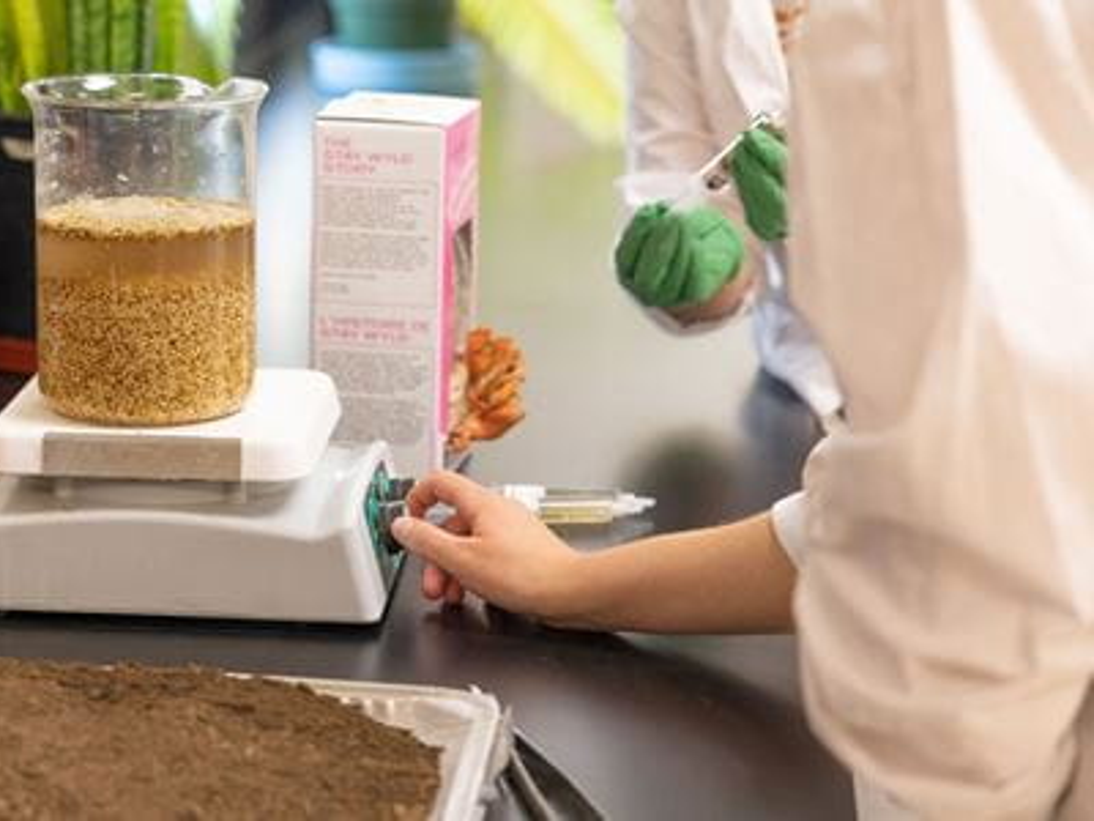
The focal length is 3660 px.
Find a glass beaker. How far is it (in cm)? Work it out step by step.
Position in the image: (146, 244)
Opposite edges: (143, 75), (149, 422)
Apparent span = √((149 - 143)² + (422 - 75)²) = 347 px
Actual span ≈ 17.9 cm
Depth = focal length × actual span / apparent span = 3660 × 17.9 / 347 = 188.8 cm
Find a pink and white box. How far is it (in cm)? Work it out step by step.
Position in the image: (395, 264)
Opposite edges: (395, 466), (397, 94)
Apparent span = √((397 - 395)² + (466 - 94)²) = 372 px
Actual span ≈ 20.6 cm
Depth = focal length × actual span / apparent span = 3660 × 20.6 / 372 = 202.7 cm
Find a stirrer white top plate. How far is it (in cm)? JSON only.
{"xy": [181, 447], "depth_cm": 184.6}
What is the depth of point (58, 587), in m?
1.859
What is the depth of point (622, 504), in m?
2.062
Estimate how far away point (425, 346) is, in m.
2.032
